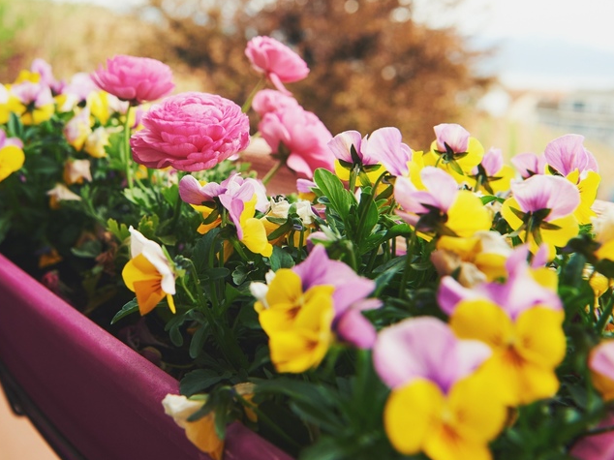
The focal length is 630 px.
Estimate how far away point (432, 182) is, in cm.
29.5
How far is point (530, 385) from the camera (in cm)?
24.2
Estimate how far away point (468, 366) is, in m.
0.23
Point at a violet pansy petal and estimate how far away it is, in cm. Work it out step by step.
Pixel: (421, 353)
Opposite edges: (374, 350), (483, 358)
Size in the image = √((483 − 374)² + (358 − 350)²) = 109 px
Actual size ≈ 4.1 cm
Depth = focal length × actual size / size in the image = 630 × 4.1 / 109 = 23.7 cm
